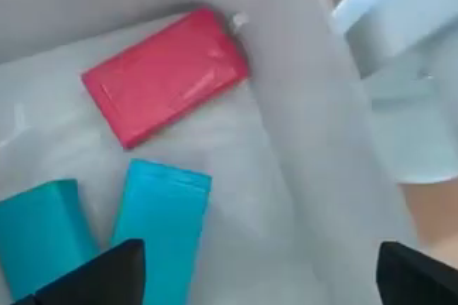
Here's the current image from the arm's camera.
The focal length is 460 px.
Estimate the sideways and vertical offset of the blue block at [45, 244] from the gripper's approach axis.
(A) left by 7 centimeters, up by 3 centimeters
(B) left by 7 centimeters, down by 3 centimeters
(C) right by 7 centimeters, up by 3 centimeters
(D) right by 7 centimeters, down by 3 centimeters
(B) left by 7 centimeters, down by 3 centimeters

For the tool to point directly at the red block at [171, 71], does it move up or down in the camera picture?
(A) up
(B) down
(A) up

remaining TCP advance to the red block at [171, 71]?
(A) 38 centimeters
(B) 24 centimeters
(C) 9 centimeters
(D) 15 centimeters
(C) 9 centimeters

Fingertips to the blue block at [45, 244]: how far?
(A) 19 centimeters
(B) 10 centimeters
(B) 10 centimeters

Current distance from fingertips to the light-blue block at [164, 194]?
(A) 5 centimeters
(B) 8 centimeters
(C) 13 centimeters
(B) 8 centimeters

